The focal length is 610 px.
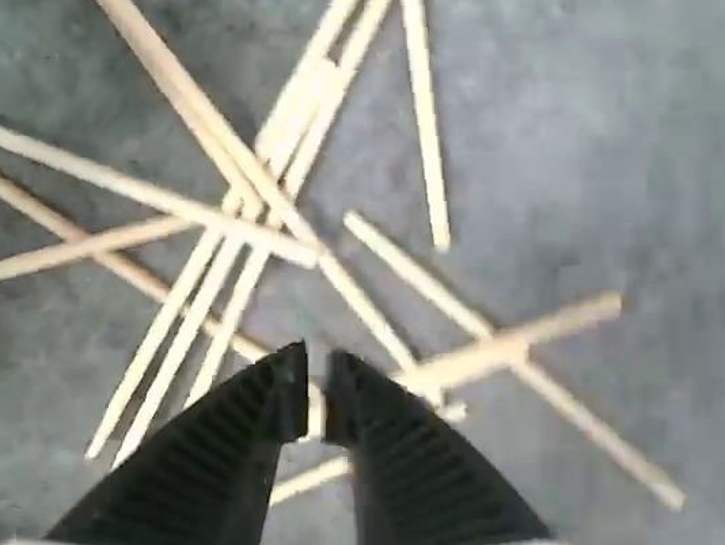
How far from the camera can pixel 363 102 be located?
0.658 feet

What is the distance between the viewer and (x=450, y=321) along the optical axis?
0.231 meters

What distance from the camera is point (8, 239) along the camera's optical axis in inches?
8.31

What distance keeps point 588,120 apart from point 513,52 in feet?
0.114

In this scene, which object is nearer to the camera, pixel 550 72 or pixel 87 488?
pixel 550 72

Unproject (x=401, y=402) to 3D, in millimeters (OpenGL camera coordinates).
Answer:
(7, -23, -110)

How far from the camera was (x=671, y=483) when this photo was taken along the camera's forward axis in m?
0.263

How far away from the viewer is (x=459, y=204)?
0.215 m

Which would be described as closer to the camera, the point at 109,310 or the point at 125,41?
the point at 125,41

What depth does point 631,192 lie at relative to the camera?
21.6cm

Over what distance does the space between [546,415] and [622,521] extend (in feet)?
0.219

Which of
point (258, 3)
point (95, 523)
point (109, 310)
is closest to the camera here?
point (95, 523)

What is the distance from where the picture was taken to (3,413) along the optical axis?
0.773 ft

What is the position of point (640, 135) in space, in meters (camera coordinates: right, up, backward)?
(0.094, 0.047, -0.209)

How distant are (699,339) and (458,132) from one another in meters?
0.126

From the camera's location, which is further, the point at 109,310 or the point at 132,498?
the point at 109,310

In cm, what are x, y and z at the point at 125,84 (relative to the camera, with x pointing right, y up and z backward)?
(-7.5, 6.0, -19.4)

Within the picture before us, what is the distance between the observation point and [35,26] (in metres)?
0.187

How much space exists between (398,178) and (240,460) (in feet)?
0.439

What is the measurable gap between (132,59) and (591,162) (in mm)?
155

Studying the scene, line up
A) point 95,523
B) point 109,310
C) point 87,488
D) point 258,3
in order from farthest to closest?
point 87,488 > point 109,310 > point 258,3 > point 95,523

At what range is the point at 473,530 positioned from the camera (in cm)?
8.3

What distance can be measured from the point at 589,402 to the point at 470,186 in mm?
103
